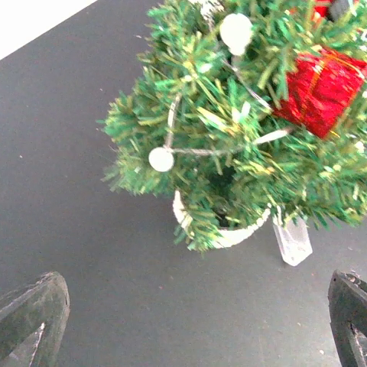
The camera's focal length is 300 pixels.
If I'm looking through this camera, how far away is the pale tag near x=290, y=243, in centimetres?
36.6
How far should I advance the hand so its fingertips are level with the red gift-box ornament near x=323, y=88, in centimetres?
8.4
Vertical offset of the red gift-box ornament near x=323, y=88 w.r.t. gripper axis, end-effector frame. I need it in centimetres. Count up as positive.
5.1
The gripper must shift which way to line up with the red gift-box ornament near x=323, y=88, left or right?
right
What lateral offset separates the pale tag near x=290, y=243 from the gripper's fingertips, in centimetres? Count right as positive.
10.9
